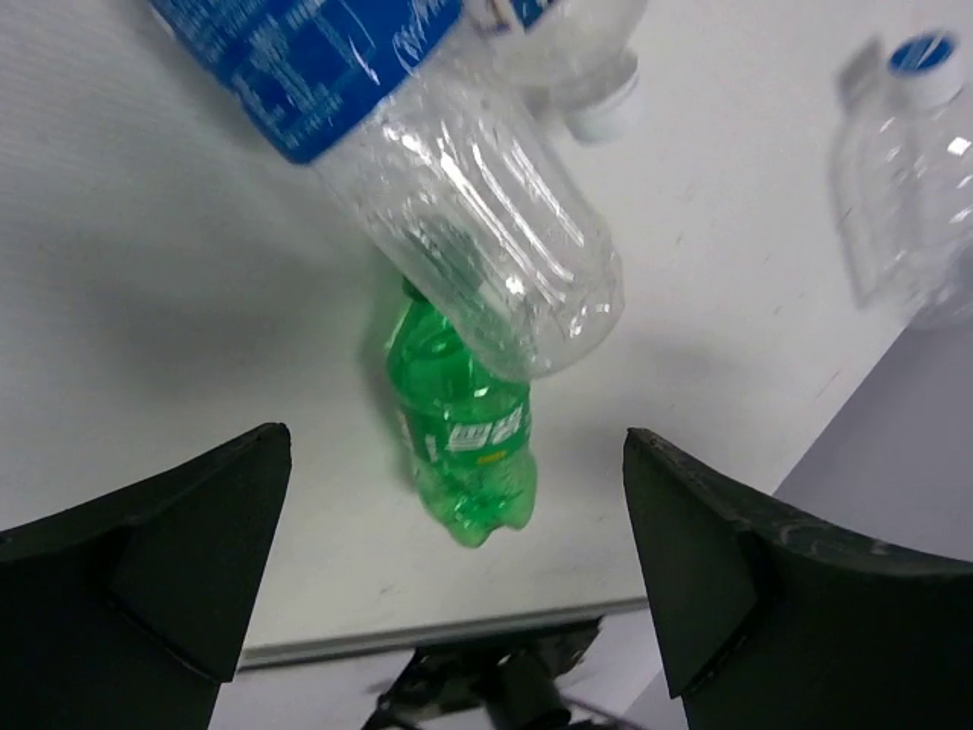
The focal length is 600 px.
Question: If this photo were rotated 90 degrees counterclockwise, would the green bottle at (x=464, y=417) end up above or below the blue label at (x=309, y=64)?
Answer: above

Question: If this photo were printed on clear film and viewed from the front, would the blue label at (x=309, y=64) be on the left or right of the green bottle at (x=464, y=417)?
Answer: left

